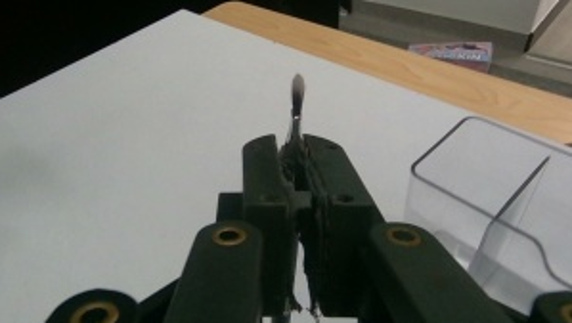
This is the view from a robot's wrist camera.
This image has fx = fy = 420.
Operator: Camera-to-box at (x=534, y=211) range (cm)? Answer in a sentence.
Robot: The depth is 26.0 cm.
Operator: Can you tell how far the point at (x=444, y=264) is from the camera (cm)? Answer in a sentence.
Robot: The depth is 6.7 cm.
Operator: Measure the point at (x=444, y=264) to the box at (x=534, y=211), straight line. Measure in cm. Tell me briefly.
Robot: Roughly 22.9 cm.
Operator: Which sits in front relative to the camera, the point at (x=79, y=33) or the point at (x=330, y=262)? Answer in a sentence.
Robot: The point at (x=330, y=262) is closer to the camera.
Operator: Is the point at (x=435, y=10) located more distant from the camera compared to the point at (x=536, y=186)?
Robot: Yep
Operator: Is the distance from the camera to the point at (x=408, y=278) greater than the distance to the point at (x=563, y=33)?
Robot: Nope
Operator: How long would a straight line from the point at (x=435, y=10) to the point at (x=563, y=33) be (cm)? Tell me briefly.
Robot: Best guess: 47.2 cm.
